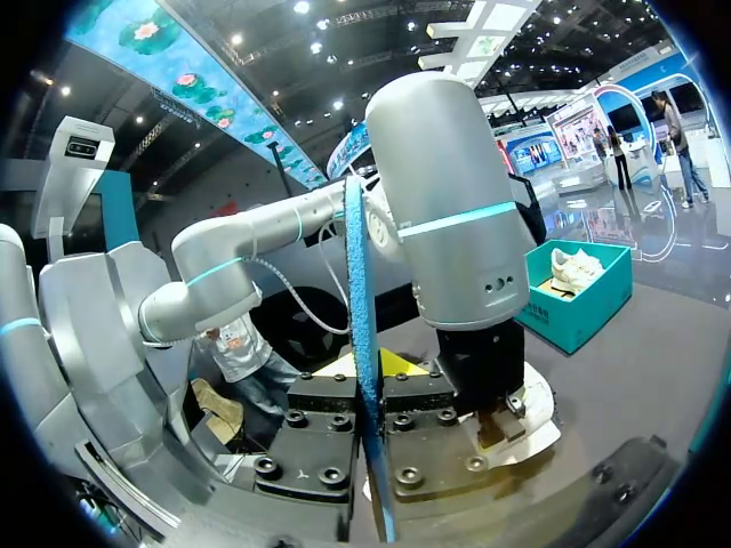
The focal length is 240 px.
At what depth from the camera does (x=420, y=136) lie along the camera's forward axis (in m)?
0.135

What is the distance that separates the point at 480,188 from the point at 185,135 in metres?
6.635

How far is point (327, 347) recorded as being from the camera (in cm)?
285.7

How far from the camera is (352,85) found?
15.641 feet

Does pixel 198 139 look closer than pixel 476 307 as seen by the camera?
No

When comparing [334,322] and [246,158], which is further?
[246,158]

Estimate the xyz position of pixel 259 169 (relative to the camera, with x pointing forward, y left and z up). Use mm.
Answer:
(5510, 2882, 2438)

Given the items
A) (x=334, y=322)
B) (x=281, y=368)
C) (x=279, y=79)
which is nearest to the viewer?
(x=281, y=368)

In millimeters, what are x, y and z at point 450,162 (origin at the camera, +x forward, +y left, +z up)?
(132, -48, 61)

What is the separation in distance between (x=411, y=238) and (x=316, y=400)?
116 millimetres

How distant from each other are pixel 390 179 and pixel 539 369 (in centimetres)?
52.1

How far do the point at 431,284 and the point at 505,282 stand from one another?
0.167ft

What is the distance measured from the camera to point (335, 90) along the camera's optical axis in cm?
479.3

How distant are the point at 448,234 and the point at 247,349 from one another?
1489 millimetres

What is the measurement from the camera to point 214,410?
1.425 meters

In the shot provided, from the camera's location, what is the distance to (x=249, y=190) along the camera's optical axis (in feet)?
17.995

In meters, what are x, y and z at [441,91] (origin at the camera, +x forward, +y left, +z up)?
(0.127, -0.047, 0.114)

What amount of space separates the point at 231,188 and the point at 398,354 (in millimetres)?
6293

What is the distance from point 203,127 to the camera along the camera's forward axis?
4.058 m

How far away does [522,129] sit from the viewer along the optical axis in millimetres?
5415

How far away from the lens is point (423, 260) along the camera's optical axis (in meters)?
0.158

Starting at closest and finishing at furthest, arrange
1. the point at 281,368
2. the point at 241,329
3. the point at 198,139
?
the point at 241,329
the point at 281,368
the point at 198,139
